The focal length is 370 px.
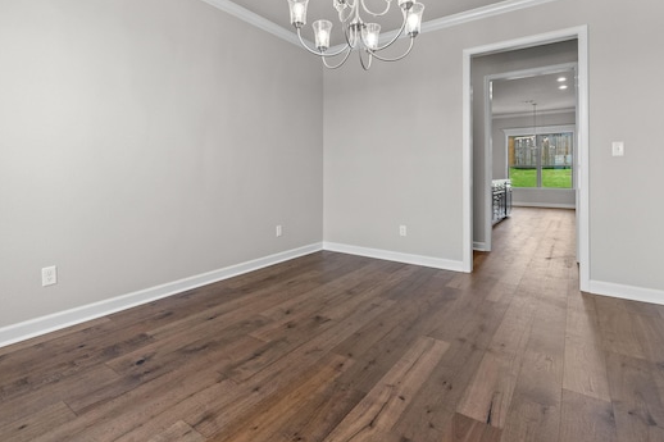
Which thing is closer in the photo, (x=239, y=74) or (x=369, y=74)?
(x=239, y=74)

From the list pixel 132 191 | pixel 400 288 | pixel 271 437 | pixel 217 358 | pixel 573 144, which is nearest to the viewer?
pixel 271 437

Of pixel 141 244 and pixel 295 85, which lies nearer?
pixel 141 244

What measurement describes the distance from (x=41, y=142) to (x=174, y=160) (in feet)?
3.09

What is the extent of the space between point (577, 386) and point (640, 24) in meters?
2.85

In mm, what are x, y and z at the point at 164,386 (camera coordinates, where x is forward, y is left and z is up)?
(1793, 813, -797)

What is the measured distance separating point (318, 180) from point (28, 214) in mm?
3062

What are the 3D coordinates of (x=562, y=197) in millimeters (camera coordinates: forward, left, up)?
(10575, -6444, 670)

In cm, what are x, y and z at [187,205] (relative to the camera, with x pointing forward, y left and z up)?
(316, 126, 14)

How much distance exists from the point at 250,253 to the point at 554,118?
10.1 meters

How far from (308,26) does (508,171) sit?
9.13 metres

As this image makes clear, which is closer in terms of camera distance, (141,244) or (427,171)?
(141,244)

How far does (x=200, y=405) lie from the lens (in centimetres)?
165

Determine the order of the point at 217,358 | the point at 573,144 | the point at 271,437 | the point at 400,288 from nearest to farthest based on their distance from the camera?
the point at 271,437, the point at 217,358, the point at 400,288, the point at 573,144

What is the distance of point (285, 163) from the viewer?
4167 mm

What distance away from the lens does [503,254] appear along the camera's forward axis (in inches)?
184

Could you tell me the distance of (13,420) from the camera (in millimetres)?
1530

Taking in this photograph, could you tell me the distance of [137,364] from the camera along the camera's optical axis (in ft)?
6.52

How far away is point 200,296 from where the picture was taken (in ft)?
10.0

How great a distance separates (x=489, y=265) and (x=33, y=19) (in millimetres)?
4378

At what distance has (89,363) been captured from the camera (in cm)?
199

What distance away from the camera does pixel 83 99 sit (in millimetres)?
2402

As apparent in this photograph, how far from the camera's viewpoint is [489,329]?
246 cm
